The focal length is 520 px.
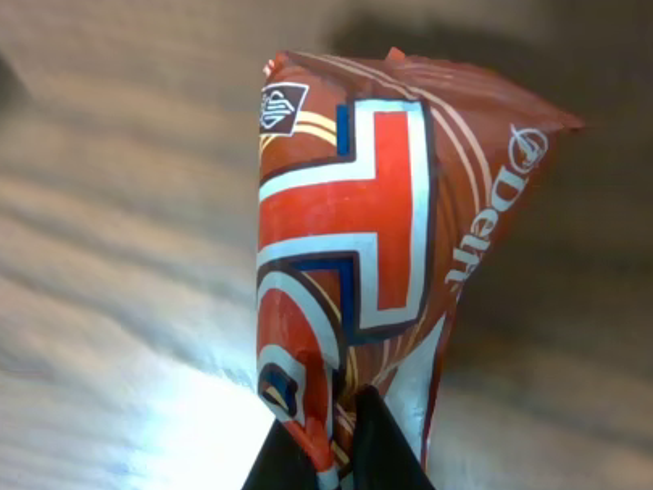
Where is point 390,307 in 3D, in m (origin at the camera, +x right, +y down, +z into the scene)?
(0.010, 0.009, 0.079)

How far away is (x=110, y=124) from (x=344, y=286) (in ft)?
0.246

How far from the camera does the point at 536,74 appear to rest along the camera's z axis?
10.8 centimetres

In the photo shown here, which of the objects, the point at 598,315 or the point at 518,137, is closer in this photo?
the point at 518,137

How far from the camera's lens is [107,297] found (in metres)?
0.122

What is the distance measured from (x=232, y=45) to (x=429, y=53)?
0.043 metres

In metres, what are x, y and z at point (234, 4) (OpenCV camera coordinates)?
(-0.020, -0.053, 0.114)

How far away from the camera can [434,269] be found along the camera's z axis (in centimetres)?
8.2

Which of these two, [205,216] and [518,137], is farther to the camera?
[205,216]

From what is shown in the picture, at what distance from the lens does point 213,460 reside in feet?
0.397

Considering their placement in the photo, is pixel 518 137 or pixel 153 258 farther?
pixel 153 258

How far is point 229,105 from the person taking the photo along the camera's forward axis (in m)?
0.116

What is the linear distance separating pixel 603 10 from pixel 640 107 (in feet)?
0.069

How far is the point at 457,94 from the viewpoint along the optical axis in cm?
8.5

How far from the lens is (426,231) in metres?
0.079

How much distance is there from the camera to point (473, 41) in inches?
4.28

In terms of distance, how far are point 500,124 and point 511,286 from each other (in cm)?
4.1

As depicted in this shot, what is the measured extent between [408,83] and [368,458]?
0.058 metres

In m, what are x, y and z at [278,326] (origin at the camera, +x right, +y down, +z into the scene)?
(-0.007, 0.012, 0.078)

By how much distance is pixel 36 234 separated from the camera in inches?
4.84

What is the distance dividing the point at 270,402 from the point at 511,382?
59 millimetres
